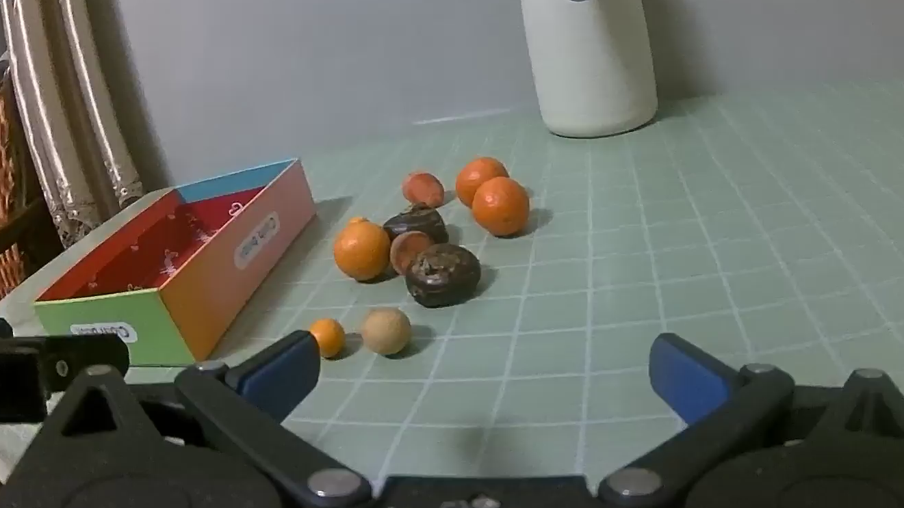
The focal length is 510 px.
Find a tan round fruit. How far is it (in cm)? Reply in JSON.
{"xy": [386, 327], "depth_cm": 24.5}
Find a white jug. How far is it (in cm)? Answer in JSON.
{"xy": [588, 43], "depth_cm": 45.8}
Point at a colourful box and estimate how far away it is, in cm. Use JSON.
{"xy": [170, 281], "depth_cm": 25.7}
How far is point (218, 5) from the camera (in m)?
0.666
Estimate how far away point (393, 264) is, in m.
0.316
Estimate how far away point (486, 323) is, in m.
0.265
